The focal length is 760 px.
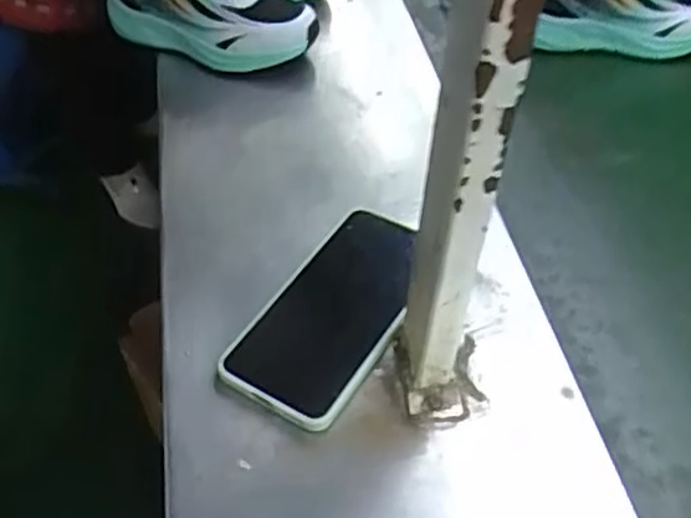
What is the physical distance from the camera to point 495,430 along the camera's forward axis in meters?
0.427

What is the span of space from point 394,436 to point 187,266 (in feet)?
0.610

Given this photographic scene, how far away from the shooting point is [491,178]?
326mm

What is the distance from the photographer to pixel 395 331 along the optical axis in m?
0.460

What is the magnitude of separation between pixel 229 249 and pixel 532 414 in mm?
217

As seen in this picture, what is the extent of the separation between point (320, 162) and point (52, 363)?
1393mm

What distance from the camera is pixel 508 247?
0.491 m

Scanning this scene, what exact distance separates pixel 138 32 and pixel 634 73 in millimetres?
463

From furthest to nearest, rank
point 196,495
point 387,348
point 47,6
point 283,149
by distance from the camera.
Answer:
point 47,6
point 283,149
point 387,348
point 196,495

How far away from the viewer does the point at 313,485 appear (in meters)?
0.405

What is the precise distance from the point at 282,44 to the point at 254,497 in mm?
414

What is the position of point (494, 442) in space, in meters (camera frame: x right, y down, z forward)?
(0.081, 0.101, 0.420)

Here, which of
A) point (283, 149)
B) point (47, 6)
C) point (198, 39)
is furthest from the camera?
point (47, 6)

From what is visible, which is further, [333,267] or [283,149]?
[283,149]

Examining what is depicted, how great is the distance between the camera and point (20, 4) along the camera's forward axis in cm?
112.4

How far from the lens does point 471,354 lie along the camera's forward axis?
1.514 feet

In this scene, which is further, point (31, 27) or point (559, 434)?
point (31, 27)

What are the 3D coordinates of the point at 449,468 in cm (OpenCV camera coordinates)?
(5.6, 11.3, 41.0)

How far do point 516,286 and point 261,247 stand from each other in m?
0.166

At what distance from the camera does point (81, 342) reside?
5.565 ft

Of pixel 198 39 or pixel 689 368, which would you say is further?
pixel 198 39

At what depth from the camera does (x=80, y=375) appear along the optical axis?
1.733 m

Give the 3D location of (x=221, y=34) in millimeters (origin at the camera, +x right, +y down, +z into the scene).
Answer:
(-106, -193, 649)
